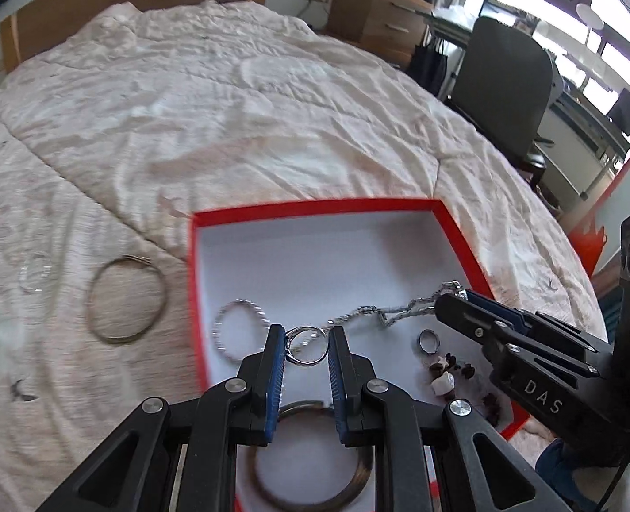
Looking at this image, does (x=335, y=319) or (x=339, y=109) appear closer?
(x=335, y=319)

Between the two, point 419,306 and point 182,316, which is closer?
point 182,316

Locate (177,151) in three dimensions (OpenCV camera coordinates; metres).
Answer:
(-0.141, -0.109, 0.241)

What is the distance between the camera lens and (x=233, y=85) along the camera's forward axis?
37.2 centimetres

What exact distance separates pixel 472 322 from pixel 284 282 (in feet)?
0.41

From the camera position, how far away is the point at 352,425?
0.218ft

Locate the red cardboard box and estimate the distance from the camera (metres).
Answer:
(194,272), 0.147 metres

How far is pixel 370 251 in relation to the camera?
0.22 m

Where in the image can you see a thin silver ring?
(308,352)

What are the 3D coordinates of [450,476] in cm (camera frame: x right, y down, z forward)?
(3.7, 5.8, 4.8)

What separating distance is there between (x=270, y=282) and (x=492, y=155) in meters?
0.42

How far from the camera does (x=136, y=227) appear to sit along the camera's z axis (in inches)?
7.37

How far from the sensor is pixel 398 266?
0.723 ft

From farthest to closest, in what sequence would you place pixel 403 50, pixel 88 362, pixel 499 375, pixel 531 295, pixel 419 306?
pixel 403 50
pixel 531 295
pixel 419 306
pixel 88 362
pixel 499 375

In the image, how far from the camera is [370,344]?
0.18m

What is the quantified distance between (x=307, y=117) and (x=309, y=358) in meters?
0.29

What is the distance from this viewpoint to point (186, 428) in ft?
0.19

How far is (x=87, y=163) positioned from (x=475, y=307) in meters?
0.38

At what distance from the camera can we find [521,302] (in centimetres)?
21.1
